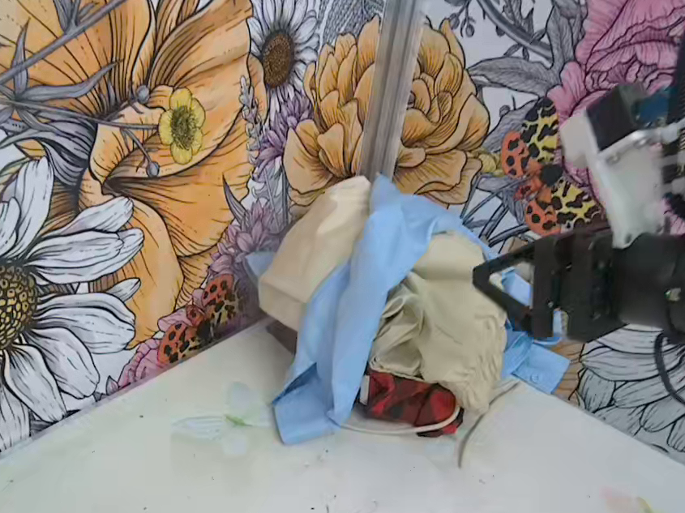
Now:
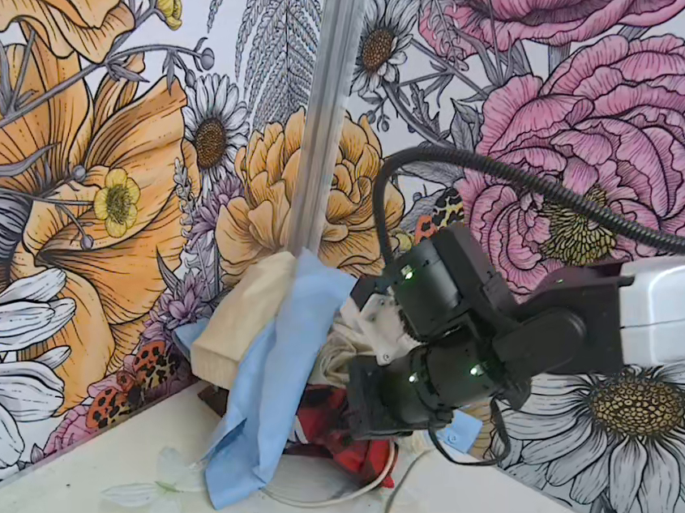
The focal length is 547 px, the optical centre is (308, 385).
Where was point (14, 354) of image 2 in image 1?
[86, 285]
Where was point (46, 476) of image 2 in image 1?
[121, 407]
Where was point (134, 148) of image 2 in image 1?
[199, 66]
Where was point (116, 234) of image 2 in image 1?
[182, 161]
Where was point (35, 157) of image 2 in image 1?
[98, 77]
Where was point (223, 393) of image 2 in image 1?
[291, 331]
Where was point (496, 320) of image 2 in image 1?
moved
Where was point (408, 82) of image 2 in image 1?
out of view
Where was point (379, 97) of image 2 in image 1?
out of view
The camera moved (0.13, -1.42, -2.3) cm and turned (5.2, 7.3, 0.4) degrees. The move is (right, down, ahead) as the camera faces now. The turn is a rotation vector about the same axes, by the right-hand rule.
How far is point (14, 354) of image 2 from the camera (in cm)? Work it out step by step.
Match in image 1: (86, 285)
Lens distortion: small, but non-square pixels can throw off triangulation
Depth ≈ 53.8 cm
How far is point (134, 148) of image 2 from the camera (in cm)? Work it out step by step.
Match in image 1: (199, 66)
Lens distortion: small, but non-square pixels can throw off triangulation
Depth ≈ 56.1 cm
